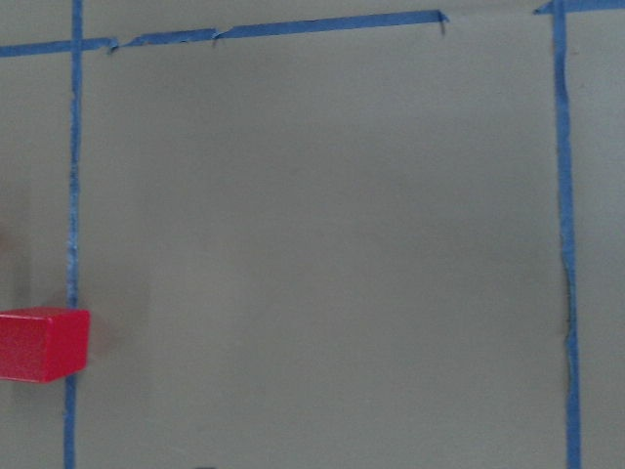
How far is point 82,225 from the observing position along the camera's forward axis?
15.02 inches

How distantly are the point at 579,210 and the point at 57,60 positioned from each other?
44.8cm

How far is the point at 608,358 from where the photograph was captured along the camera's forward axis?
13.12 inches

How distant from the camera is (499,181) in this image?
0.348m

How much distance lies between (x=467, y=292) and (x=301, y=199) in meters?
0.148

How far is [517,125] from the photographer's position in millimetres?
349

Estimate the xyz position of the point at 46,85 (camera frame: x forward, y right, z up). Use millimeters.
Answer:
(392, -233, 128)

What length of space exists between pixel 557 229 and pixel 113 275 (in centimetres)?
35.5

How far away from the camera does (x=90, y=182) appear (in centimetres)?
38.3

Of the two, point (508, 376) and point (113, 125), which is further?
point (113, 125)

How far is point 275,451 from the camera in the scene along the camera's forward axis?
355 millimetres

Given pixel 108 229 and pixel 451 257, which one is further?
pixel 108 229

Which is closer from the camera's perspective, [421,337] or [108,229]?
[421,337]

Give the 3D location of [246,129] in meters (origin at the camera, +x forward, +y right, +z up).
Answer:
(0.371, -0.055, 0.085)

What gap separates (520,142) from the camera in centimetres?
34.8

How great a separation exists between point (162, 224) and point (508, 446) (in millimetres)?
320

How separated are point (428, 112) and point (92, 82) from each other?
284 mm

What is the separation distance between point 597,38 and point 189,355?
0.405 metres

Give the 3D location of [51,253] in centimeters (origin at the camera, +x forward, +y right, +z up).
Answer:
(38.3, -22.3, -1.7)

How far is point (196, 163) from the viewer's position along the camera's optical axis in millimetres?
374

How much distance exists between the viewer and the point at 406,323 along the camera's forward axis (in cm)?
35.0
